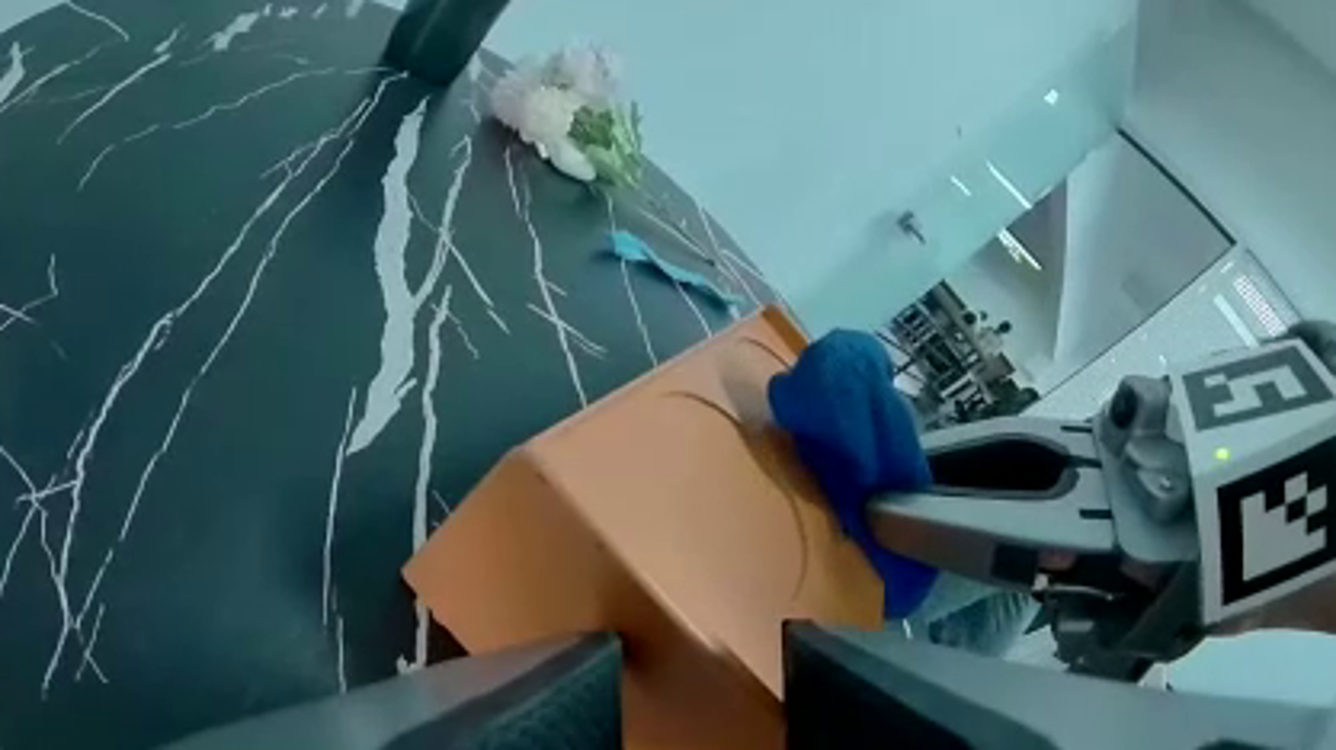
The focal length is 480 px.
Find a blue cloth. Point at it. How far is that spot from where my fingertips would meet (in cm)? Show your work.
Where the fingertips would meet: at (724, 604), depth ~ 11.0 cm
Blue cloth: at (853, 427), depth ~ 18.8 cm
Forward = object depth - fingertip depth = 18.8 - 11.0 = 7.8 cm
Right of the fingertips ~ 5.7 cm
Down from the fingertips ~ -3.5 cm
Total distance = sqrt(forward**2 + right**2 + down**2) = sqrt(7.8**2 + 5.7**2 + (-3.5)**2) = 10.3 cm
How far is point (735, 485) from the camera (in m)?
0.155
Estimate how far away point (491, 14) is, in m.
0.325
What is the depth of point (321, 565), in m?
0.116
